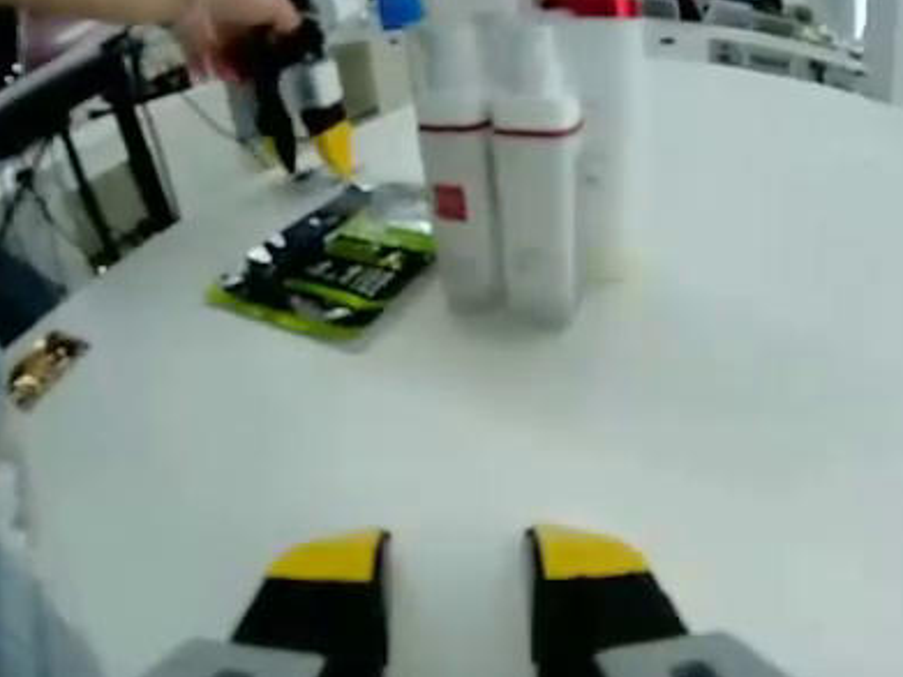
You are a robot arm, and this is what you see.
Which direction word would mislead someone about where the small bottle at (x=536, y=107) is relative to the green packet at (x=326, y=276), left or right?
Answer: left
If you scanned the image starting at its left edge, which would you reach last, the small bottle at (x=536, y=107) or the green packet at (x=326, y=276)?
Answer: the small bottle
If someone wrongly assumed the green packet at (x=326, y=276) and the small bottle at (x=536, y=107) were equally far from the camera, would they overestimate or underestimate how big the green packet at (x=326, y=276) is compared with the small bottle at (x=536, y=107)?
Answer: underestimate
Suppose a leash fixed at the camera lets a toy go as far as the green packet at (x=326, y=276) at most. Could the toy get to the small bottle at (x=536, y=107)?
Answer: yes
